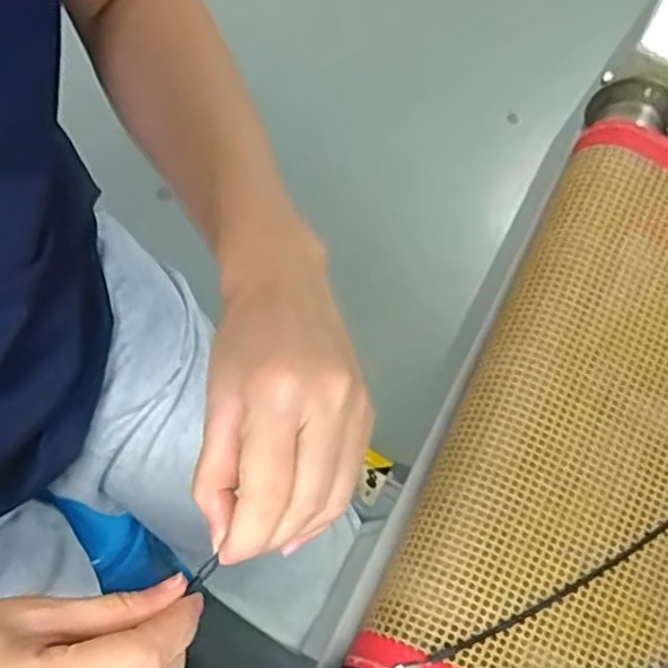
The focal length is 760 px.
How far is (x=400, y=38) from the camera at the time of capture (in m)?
2.703

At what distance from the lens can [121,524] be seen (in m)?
0.549

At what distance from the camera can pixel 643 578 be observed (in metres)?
0.411

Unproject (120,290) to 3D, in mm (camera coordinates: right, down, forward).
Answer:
(-134, -21, 482)

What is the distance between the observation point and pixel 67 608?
24.0 centimetres

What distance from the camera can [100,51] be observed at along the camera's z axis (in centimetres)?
40.7

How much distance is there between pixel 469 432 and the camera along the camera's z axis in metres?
0.446

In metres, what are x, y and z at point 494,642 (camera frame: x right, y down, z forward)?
(0.084, 0.165, 0.380)

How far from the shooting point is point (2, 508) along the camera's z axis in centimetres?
41.9

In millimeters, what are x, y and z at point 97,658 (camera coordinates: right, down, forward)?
(-73, 100, 214)

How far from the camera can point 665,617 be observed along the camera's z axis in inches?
15.78

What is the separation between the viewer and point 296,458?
25.4cm
